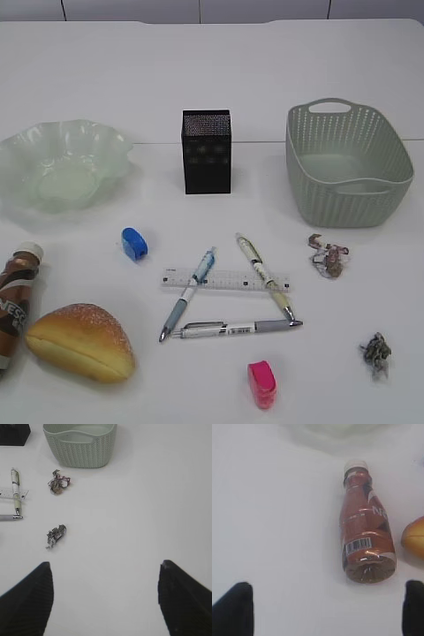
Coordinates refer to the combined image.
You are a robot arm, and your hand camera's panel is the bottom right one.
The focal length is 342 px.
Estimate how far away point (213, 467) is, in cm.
49.5
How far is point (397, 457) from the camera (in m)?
0.512
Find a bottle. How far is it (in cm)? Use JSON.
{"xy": [365, 533], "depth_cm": 35.8}
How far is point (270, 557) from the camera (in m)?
0.406
